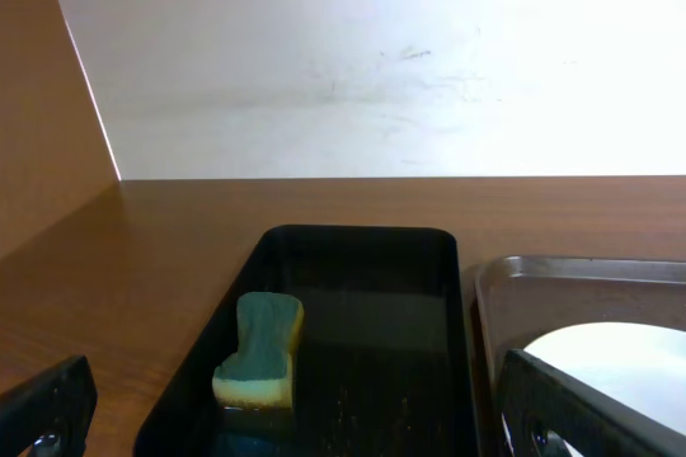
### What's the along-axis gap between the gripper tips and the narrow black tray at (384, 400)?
That'd be 13.3 cm.

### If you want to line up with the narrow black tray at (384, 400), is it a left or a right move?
That's right.

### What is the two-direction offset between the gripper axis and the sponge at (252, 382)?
The gripper should go 3.1 cm left and 14.1 cm down.

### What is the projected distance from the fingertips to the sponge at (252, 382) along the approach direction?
It's 13.1 cm.

